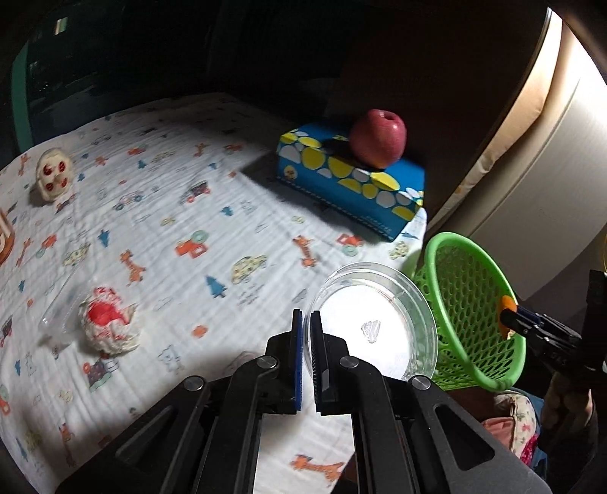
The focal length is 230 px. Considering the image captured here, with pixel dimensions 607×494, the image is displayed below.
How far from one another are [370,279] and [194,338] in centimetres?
16.7

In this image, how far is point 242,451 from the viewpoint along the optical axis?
0.039 m

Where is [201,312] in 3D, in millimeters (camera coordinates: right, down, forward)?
(-101, 53, 214)

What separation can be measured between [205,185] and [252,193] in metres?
0.074

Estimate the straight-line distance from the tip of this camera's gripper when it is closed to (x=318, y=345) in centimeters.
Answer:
4.2

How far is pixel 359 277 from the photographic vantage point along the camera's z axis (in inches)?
6.25

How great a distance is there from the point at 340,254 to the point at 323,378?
240mm

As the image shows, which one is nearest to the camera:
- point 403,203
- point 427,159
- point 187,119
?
point 403,203

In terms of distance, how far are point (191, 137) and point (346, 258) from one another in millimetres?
391

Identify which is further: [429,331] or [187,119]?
[187,119]

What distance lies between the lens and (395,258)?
32.6cm

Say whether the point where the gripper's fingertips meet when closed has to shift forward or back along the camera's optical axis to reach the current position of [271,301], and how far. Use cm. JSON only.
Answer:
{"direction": "forward", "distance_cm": 11.2}

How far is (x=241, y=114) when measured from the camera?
0.518 meters

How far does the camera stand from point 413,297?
0.157 metres

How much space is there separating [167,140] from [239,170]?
196 mm

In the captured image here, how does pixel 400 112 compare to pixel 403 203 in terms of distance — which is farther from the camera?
pixel 400 112

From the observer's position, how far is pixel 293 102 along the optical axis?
0.547 metres

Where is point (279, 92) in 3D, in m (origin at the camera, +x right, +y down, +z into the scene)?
(-0.066, -0.476, 0.545)

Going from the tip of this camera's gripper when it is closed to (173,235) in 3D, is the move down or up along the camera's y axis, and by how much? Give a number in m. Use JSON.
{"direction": "up", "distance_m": 0.063}

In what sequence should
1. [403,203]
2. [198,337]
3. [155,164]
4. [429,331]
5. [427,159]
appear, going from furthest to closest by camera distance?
[427,159] > [155,164] > [403,203] > [198,337] > [429,331]

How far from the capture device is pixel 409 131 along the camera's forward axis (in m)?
0.352

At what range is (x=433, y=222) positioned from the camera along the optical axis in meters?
0.740

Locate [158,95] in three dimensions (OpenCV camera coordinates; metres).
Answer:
(-0.415, -0.467, 0.451)

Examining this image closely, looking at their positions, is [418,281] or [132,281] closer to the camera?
[132,281]

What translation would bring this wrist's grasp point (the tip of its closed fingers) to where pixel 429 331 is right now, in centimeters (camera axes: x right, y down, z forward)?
(9.0, 1.7, 1.3)

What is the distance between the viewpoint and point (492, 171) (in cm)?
57.0

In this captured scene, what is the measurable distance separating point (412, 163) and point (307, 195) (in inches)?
7.97
